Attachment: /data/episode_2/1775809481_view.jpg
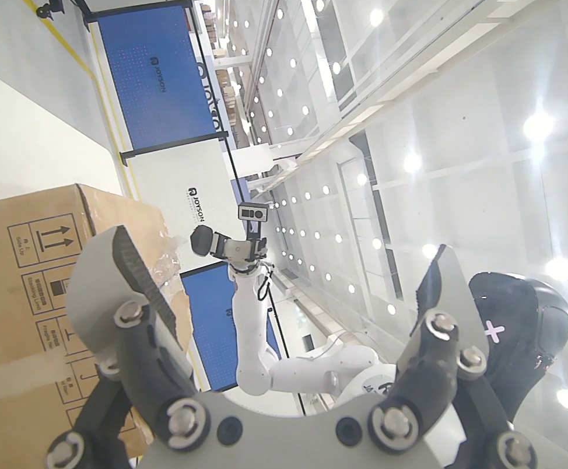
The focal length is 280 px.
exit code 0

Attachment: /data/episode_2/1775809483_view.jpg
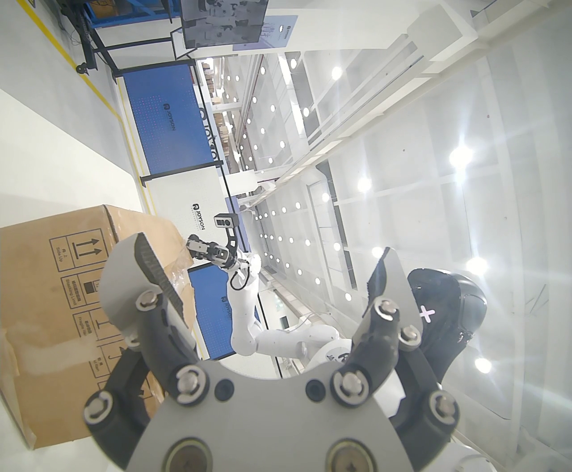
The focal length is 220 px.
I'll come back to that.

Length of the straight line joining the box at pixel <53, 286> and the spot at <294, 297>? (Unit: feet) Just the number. 26.1
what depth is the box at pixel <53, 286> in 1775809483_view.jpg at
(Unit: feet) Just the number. 0.6
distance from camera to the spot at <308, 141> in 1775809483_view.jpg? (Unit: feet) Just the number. 18.2
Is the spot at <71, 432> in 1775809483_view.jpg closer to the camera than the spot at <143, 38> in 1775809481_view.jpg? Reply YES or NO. YES
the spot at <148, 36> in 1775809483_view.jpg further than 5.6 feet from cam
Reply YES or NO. YES
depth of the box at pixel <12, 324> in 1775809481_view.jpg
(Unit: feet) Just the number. 0.7
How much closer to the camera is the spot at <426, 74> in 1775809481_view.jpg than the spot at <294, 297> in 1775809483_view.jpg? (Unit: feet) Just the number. 13.3
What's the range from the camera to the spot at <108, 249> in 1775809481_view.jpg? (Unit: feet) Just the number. 0.3
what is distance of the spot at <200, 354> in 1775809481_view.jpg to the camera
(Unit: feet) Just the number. 10.0
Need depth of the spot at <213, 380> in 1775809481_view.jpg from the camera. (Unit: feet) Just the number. 10.1
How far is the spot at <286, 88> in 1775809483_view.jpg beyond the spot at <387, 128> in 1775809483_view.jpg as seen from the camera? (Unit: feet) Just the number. 4.5
